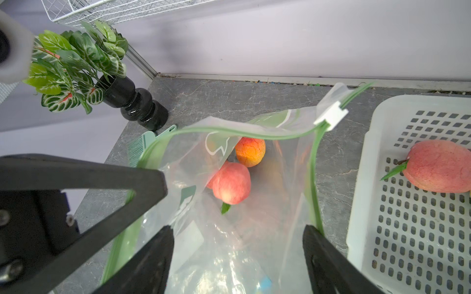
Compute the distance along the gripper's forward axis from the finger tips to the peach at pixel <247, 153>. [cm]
21.1 cm

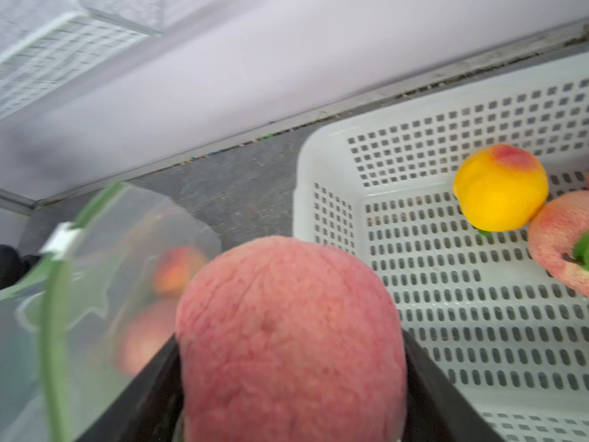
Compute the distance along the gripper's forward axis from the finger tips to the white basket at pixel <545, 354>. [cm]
9.9 cm

